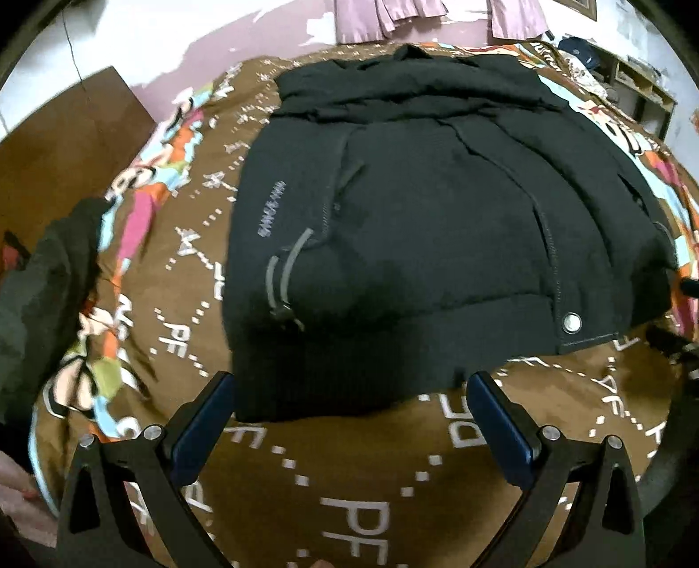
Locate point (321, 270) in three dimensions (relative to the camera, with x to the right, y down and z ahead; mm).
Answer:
(-15, -7, 149)

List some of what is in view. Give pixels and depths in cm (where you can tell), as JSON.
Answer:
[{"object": "black padded jacket", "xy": [436, 227], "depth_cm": 15.1}, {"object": "snap button", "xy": [572, 322]}, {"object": "dark green garment", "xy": [41, 281]}, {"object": "brown patterned bedspread", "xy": [348, 485], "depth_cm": 9.5}]

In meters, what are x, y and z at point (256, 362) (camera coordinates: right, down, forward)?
(-0.053, 0.044, 0.143)

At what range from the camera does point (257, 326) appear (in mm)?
150

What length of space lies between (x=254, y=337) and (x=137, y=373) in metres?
0.138

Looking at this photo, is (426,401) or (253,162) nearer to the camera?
(426,401)

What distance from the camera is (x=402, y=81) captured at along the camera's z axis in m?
0.275

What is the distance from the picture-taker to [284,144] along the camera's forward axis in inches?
9.79

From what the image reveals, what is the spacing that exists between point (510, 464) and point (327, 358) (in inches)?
3.98

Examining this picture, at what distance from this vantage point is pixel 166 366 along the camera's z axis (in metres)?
0.176

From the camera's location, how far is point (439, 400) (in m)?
0.121

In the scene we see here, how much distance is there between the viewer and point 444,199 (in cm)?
16.1

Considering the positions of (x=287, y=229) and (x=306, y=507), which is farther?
(x=287, y=229)

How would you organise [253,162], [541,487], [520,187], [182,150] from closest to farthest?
[541,487] < [520,187] < [253,162] < [182,150]

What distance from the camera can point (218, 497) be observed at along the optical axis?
0.302 feet

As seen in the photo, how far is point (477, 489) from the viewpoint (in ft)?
0.264

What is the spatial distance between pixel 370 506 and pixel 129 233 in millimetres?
522

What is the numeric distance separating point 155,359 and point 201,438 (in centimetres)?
15.5
